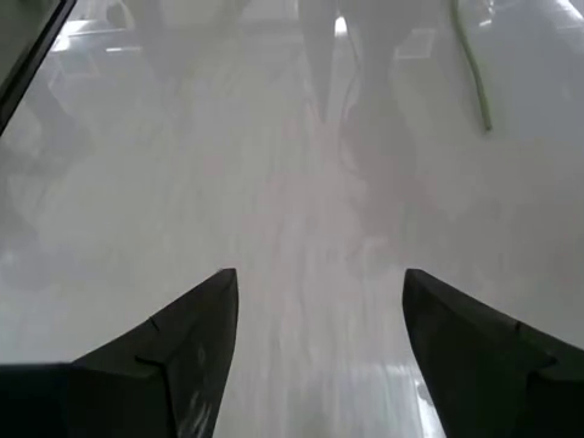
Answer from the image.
Tell me the distance from the viewpoint to the surface at (521, 265). (Unit: cm) Just the number. 20.4
nearer the camera? the surface at (368, 173) or the surface at (476, 366) surface at (476, 366)
What is the direct line distance between the surface at (312, 121) and the surface at (438, 273)? (Unit: cm) Just the number. 13.1
Is distance camera to the surface at (211, 223) smaller than 33 cm? (yes/no) Yes.
